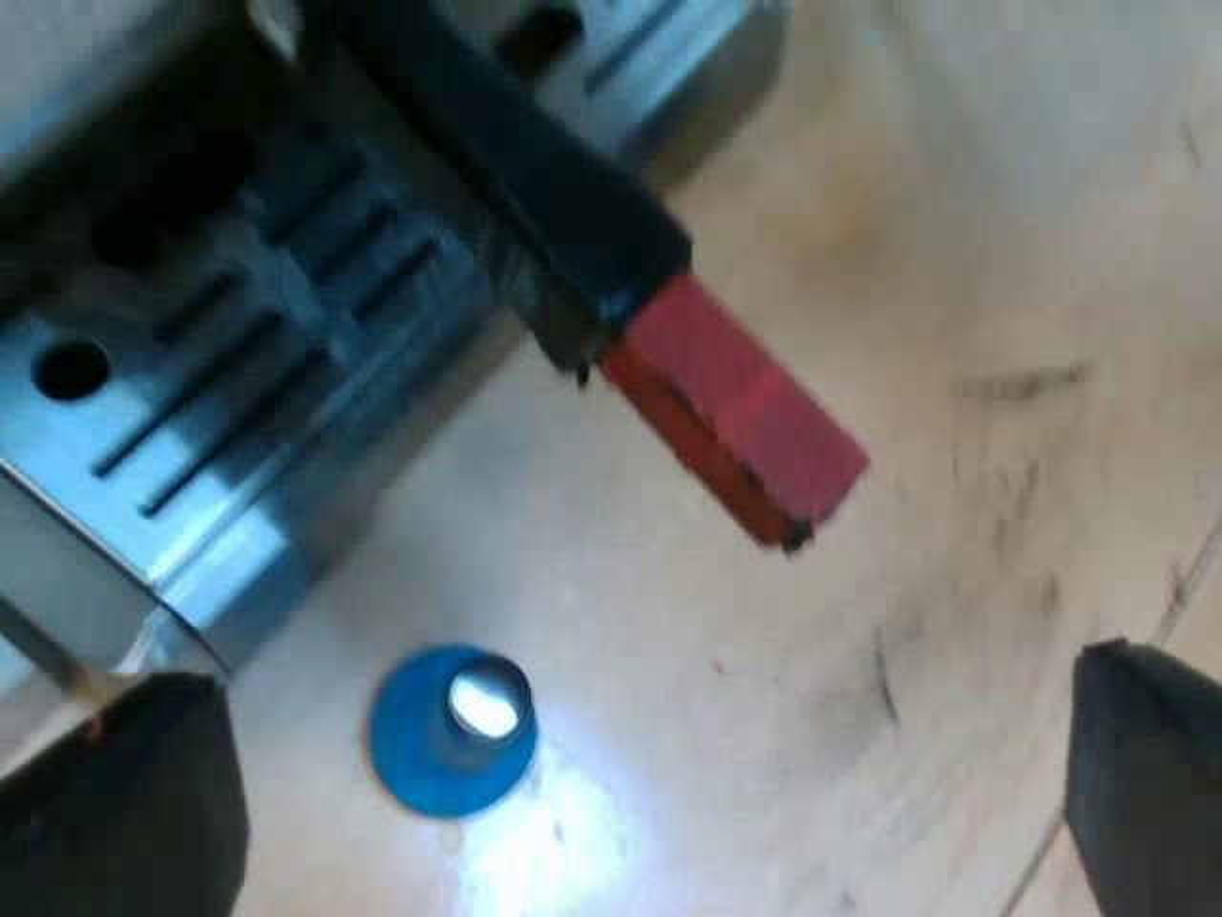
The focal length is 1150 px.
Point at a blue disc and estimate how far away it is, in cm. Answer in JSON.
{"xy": [453, 730], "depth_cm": 28.9}
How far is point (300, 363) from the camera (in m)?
0.320
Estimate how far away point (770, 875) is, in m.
0.365
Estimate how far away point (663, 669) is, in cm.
37.7
